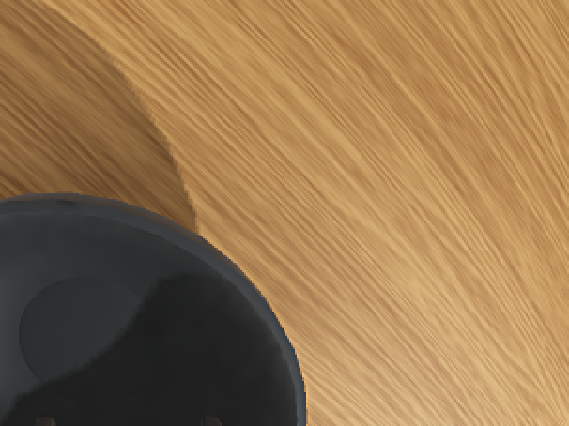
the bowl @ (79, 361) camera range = 0.20 meters
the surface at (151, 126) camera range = 0.18 meters
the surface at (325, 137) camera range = 0.19 meters
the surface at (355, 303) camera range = 0.21 meters
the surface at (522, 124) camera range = 0.21 meters
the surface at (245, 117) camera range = 0.19 meters
